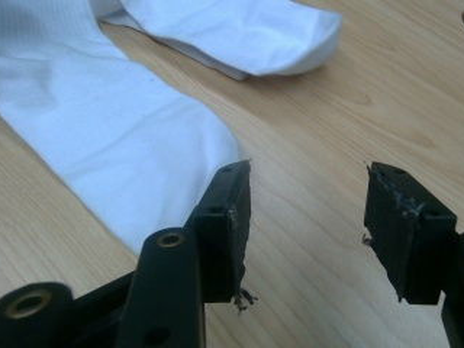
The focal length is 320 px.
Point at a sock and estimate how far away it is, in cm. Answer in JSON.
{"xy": [137, 145], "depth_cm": 17.2}
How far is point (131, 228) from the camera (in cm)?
15.0
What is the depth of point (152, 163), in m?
0.17
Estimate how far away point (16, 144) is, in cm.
16.9
